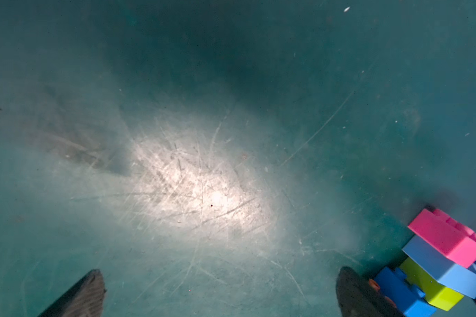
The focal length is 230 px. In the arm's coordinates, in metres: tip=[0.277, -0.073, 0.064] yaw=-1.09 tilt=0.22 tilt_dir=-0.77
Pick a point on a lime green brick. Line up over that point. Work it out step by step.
Lime green brick: at (431, 286)
Spot straight below the gripper: (203, 190)
Error right in the picture: about 0.183 m
Error up in the picture: about -0.099 m
Picture right, in the arm's axes = (cos(yaw), sin(yaw)) = (cos(-1.09), sin(-1.09)) = (0.462, -0.887)
Picture up, in the arm's axes = (-sin(yaw), cos(yaw)) = (0.887, 0.462)
Move = error right * picture right + error up * picture up = 0.183 * (0.462, -0.887) + (-0.099) * (0.887, 0.462) = (-0.003, -0.208) m
Goal = tip + move = (0.277, -0.073) + (-0.003, -0.208) = (0.274, -0.281) m
Distance to move = sqrt((-0.003)^2 + (-0.208)^2) = 0.208 m
Already lined up (within 0.02 m)? 0.208 >= 0.02, so no
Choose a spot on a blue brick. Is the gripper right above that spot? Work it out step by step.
Blue brick: at (402, 292)
Spot straight below the gripper: (203, 190)
Error right in the picture: about 0.162 m
Error up in the picture: about -0.107 m
Picture right, in the arm's axes = (cos(yaw), sin(yaw)) = (cos(-1.09), sin(-1.09)) = (0.462, -0.887)
Picture up, in the arm's axes = (-sin(yaw), cos(yaw)) = (0.887, 0.462)
Move = error right * picture right + error up * picture up = 0.162 * (0.462, -0.887) + (-0.107) * (0.887, 0.462) = (-0.020, -0.193) m
Goal = tip + move = (0.277, -0.073) + (-0.020, -0.193) = (0.257, -0.266) m
Distance to move = sqrt((-0.020)^2 + (-0.193)^2) = 0.194 m
Lined up (within 0.02 m)? 0.194 >= 0.02, so no
